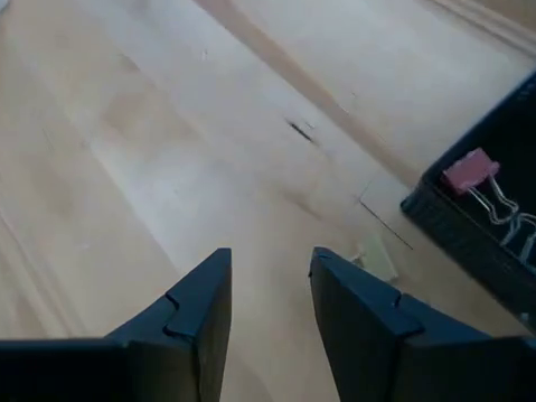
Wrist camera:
From which side should air be blown at the organizer @ [518, 228] to move it toward the photo's middle, right or left? -> Right.
Would it be wrong to say the pink binder clip @ [472, 173] is in the left half of the picture? -> Yes.
If the camera turned away from the pink binder clip @ [472, 173] by mistake, from which edge of the view would the pink binder clip @ [472, 173] leave, right or left? -> Right.
